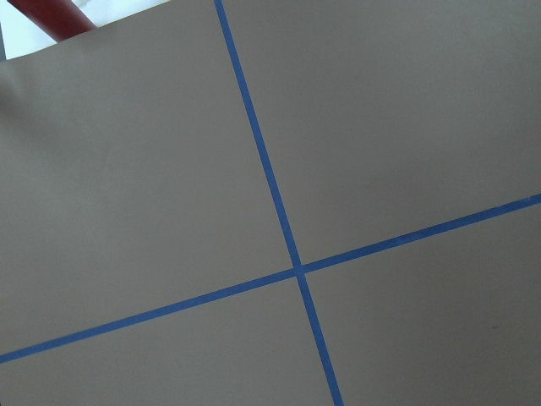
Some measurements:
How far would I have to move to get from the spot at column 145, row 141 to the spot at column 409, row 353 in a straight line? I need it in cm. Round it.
Estimated: 40cm.

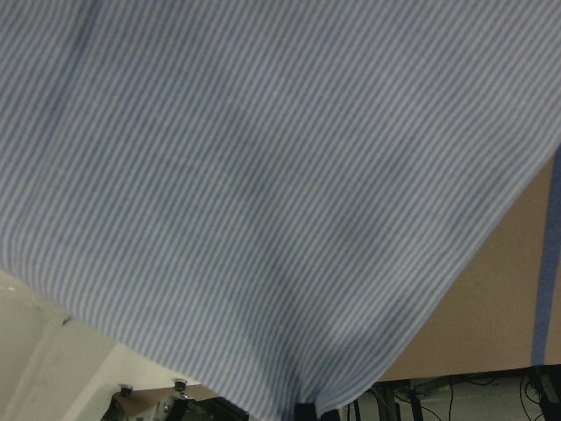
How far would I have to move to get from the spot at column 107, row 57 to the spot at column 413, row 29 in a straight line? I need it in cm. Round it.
Estimated: 10cm.

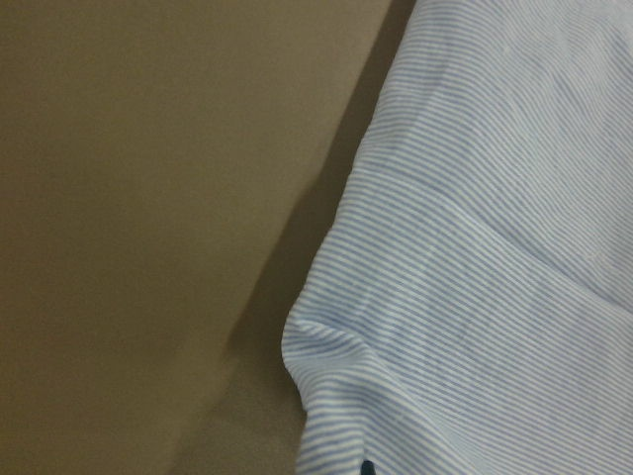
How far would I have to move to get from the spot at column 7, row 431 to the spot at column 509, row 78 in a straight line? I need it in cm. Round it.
Estimated: 23cm.

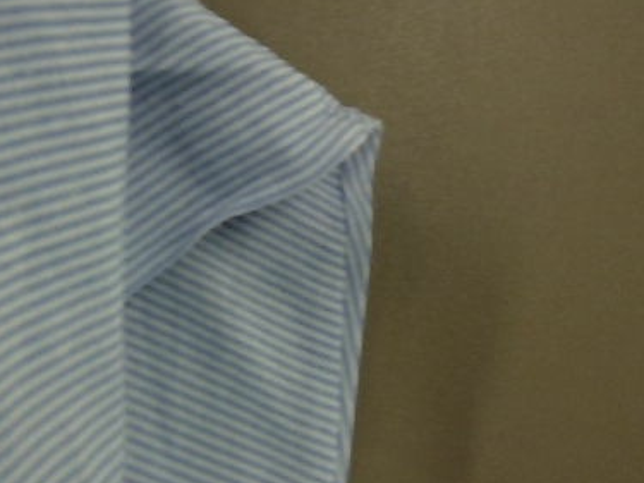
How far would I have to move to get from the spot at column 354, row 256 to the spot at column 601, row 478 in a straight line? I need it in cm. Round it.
Estimated: 8cm.

